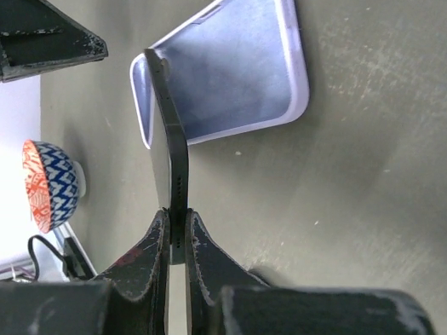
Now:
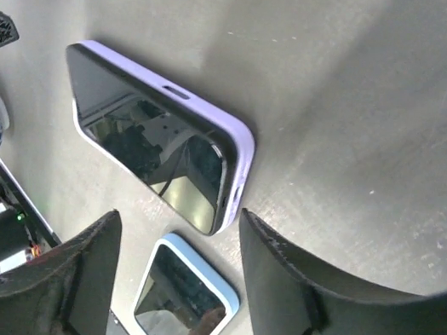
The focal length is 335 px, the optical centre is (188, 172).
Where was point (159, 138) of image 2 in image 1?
moved
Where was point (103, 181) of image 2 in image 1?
hidden
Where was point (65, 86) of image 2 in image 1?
[139, 136]
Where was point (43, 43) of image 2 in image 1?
[123, 102]
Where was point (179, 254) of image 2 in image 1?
hidden
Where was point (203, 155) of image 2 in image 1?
moved
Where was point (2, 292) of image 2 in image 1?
on the gripper
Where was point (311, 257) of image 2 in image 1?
on the gripper
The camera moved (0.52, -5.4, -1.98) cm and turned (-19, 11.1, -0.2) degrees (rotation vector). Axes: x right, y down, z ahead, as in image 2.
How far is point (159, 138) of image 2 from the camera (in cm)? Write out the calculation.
Match in image 1: it moved, so can't triangulate
Estimated depth ≈ 18.8 cm
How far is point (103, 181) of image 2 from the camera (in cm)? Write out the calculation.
Match in image 1: hidden, so can't triangulate
Estimated depth ≈ 29.7 cm
